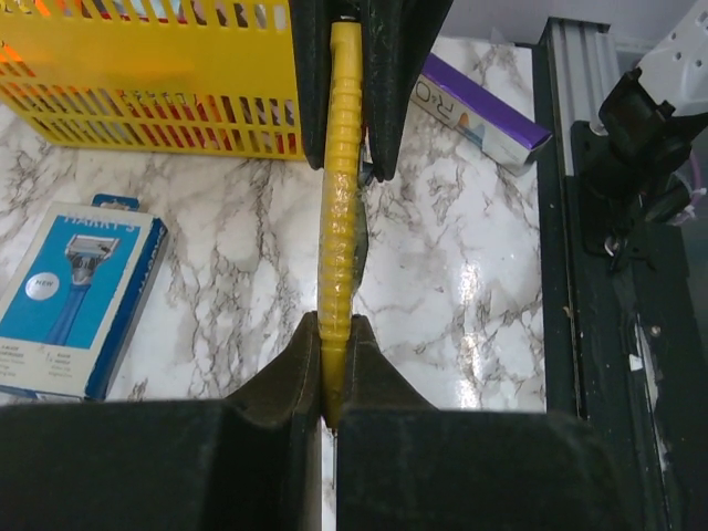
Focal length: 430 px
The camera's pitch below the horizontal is 63°.
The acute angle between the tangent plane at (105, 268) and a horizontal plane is 1°.
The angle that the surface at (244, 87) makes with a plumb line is 7°.
